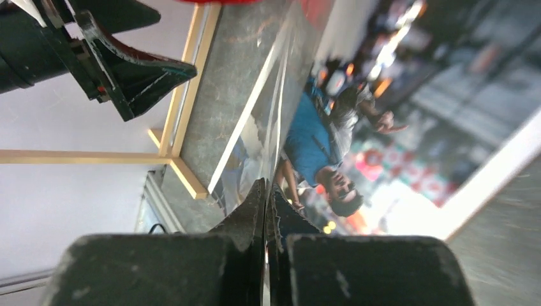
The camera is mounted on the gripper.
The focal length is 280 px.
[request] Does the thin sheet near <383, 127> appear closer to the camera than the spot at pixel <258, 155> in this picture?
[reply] yes
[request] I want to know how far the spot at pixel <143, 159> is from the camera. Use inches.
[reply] The depth is 20.9 in.
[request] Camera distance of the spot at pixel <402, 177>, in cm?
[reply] Somewhere near 25.2 cm.
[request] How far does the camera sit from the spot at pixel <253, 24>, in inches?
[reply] Somewhere near 16.5 in.
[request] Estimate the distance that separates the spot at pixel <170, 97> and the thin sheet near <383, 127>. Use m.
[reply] My estimate is 0.514 m.
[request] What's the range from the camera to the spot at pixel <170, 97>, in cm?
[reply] The camera is 63.8 cm from the spot at pixel <170, 97>.
